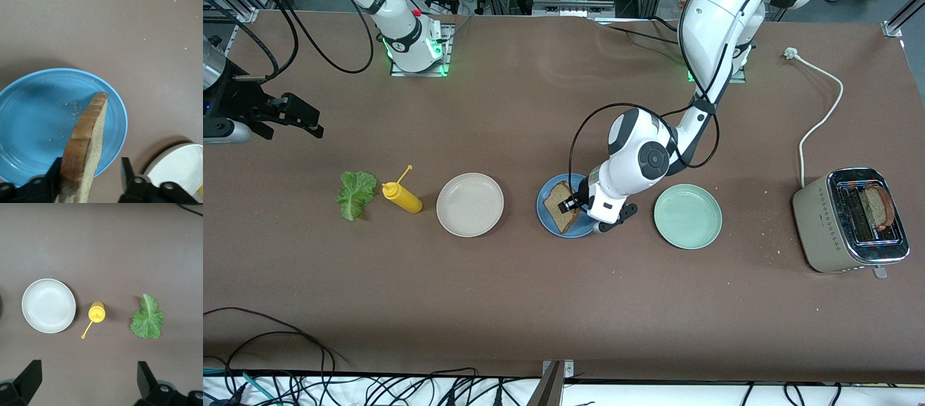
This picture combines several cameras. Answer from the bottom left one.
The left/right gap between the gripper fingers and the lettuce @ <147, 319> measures 7 inches right.
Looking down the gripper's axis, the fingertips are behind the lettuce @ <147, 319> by 16 inches.
